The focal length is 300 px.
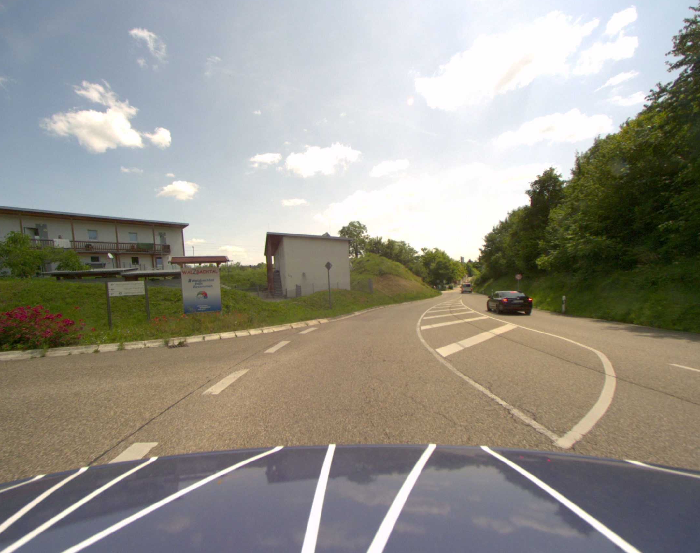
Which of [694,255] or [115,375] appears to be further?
[694,255]

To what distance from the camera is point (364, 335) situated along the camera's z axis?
11.5 meters

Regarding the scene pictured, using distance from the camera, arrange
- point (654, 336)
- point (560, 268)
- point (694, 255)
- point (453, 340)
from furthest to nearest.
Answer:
point (560, 268), point (694, 255), point (654, 336), point (453, 340)

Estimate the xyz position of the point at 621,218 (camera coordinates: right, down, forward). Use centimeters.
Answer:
(1573, -333, 1863)

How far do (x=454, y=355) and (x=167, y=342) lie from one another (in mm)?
8003

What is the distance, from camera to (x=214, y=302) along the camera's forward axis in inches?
442

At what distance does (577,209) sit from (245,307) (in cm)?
2713

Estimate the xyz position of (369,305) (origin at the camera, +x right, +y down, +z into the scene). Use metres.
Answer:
(1.62, 2.65, 26.44)

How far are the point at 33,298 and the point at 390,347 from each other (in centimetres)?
1276

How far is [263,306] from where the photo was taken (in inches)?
575

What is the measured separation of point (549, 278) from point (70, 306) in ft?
122

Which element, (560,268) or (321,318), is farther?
(560,268)

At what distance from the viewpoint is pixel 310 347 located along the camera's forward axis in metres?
8.38

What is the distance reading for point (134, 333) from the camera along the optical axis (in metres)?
8.48

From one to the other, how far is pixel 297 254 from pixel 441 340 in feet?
71.8

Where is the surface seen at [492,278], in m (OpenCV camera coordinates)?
(31.49, 0.66, 68.37)

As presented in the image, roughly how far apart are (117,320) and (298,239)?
68.1ft

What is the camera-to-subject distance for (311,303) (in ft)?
61.5

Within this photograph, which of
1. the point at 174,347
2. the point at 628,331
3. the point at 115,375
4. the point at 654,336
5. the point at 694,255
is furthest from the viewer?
the point at 694,255

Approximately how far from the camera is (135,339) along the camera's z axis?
8241 millimetres

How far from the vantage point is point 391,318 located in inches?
745

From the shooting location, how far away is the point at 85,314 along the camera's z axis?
10055mm

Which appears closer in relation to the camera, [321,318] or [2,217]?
[321,318]
